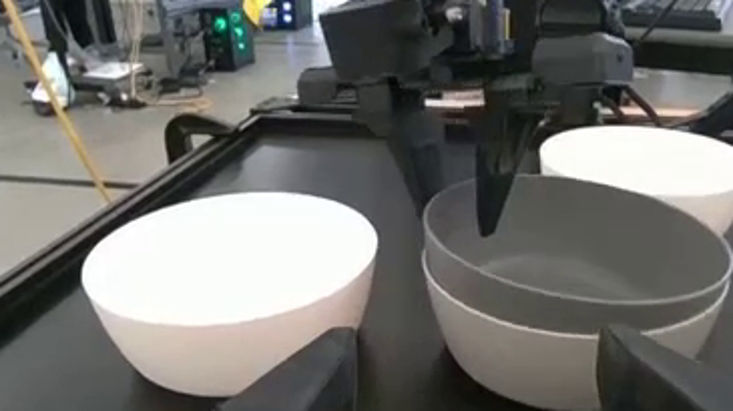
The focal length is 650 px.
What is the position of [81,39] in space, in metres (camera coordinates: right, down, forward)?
(-1.903, -1.110, 4.600)

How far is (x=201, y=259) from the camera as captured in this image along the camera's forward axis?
432 millimetres

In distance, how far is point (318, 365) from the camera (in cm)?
8.6

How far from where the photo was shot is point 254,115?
788 mm

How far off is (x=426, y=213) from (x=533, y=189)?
0.289ft

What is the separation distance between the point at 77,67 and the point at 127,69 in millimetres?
330

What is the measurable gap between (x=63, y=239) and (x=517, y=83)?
0.368 m

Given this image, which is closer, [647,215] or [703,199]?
[647,215]

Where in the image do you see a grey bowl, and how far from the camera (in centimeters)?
(577, 261), 38.9 centimeters

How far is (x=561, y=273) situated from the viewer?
0.387m

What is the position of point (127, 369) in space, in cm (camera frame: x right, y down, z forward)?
(-13.4, 9.4, 37.3)

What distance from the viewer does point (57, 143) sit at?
3.590 metres

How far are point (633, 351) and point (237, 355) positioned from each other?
256mm

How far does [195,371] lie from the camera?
0.325 m

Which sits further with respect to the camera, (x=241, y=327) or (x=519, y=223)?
(x=519, y=223)

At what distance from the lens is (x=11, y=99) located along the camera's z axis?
4480mm

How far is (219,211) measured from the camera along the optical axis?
1.453ft

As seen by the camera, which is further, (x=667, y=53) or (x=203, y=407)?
(x=667, y=53)

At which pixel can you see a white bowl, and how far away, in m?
(547, 351), 0.278 m
